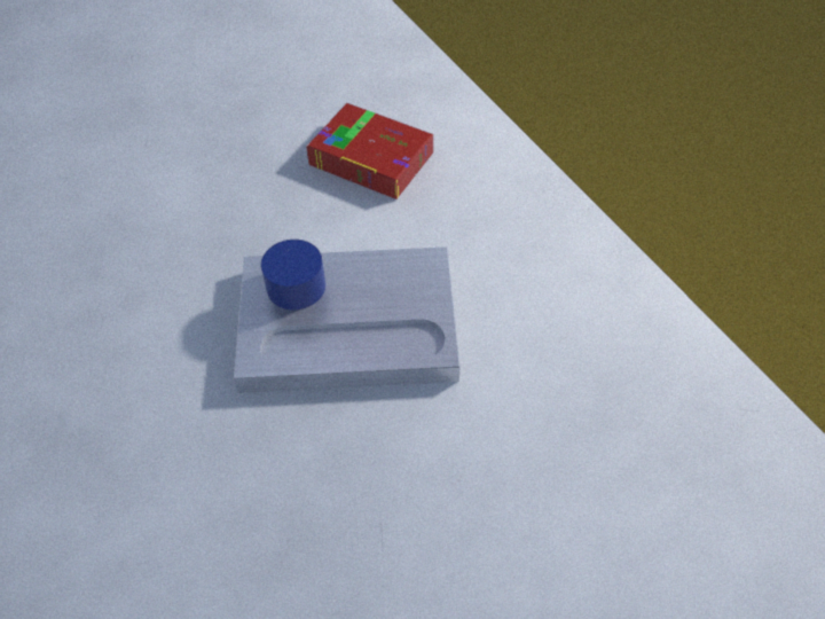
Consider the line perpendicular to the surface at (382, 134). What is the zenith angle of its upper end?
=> 0 deg
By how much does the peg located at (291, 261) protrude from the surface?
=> 1.9 cm
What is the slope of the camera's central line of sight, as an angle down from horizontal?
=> 53 deg
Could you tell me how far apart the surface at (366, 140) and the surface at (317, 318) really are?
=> 12.3 cm
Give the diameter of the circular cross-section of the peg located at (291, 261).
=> 2.9 cm
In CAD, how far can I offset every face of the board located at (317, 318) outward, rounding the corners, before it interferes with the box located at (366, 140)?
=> 4.6 cm
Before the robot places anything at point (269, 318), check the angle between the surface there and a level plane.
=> 0 deg
